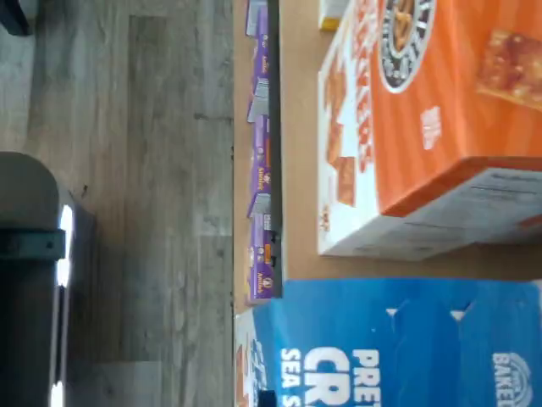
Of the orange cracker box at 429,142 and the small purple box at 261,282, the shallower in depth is the orange cracker box.
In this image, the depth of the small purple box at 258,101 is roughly 38 inches.
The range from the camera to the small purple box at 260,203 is 35 inches.
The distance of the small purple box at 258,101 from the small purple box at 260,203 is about 8 inches.
